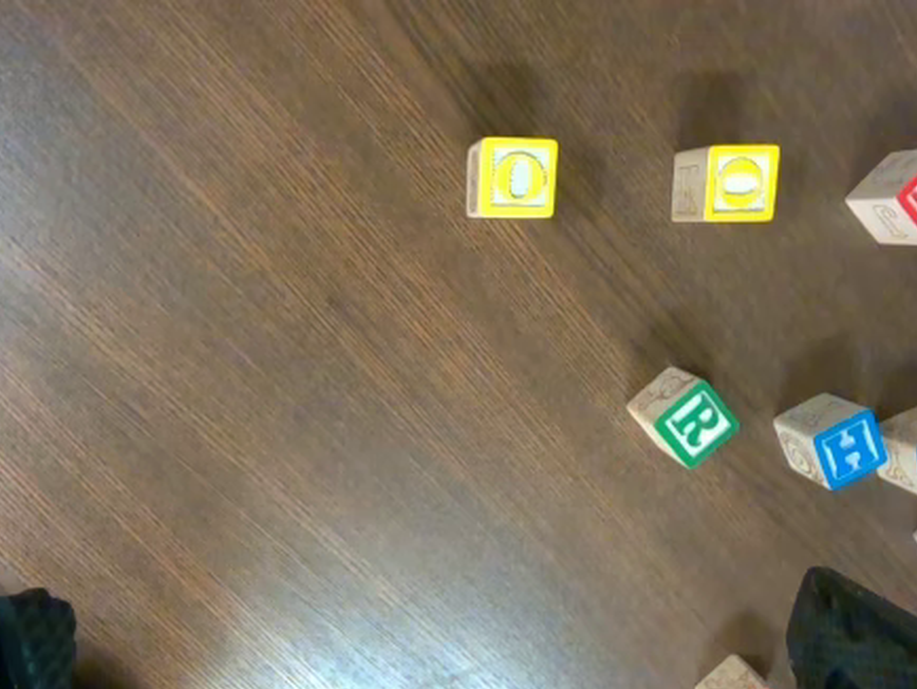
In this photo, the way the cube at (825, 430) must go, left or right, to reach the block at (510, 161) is left.
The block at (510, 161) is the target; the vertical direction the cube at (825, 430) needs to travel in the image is up.
